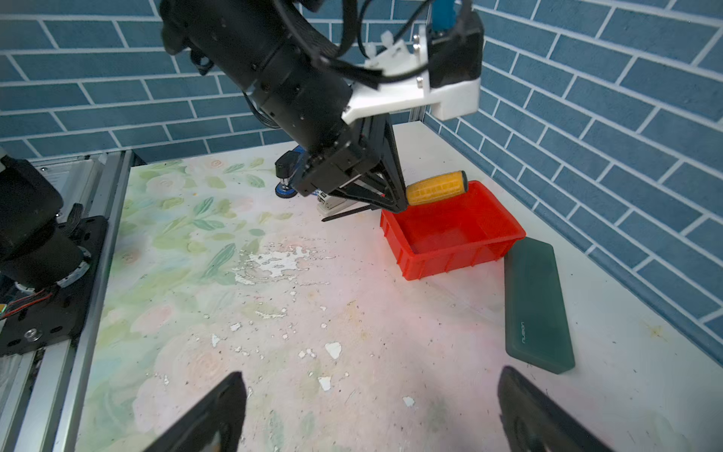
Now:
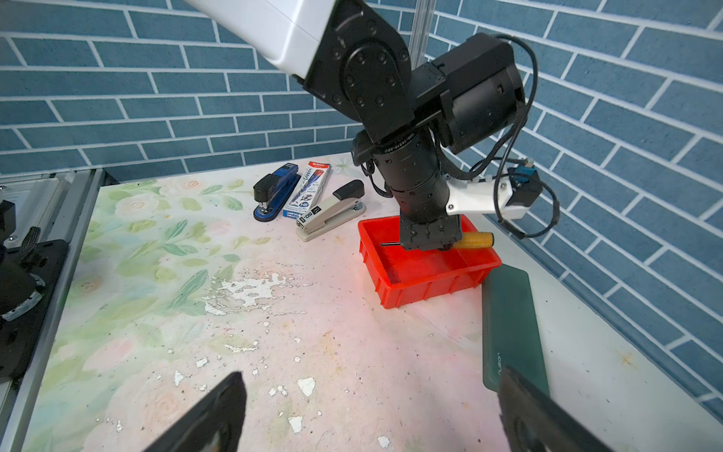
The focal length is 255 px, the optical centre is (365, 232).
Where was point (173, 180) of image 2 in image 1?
[197, 159]
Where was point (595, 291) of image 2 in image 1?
[624, 264]
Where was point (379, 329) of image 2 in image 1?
[401, 299]
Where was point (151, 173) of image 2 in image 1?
[176, 154]
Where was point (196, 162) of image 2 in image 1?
[217, 142]
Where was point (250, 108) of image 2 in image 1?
hidden
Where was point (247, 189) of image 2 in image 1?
[267, 167]
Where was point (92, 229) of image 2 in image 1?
[127, 206]
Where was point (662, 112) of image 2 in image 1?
[711, 67]
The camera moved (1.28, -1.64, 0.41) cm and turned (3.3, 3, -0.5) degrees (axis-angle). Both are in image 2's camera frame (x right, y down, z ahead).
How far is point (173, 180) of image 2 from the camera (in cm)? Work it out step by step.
Same point in image 1: (197, 159)
Lens distortion: small
Corrected for the turn = (197, 159) rotated by (-3.3, -3, 0.5) degrees = (181, 171)
Shift in y = 171 - 180 = -9 px, too small to triangulate
Depth by eye ≈ 53.6 cm
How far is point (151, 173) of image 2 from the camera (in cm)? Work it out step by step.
Same point in image 1: (176, 154)
Lens distortion: small
Corrected for the turn = (176, 154) rotated by (-3.3, -3, 0.5) degrees = (158, 165)
Shift in y = 165 - 173 = -8 px, too small to triangulate
Depth by eye ≈ 57.8 cm
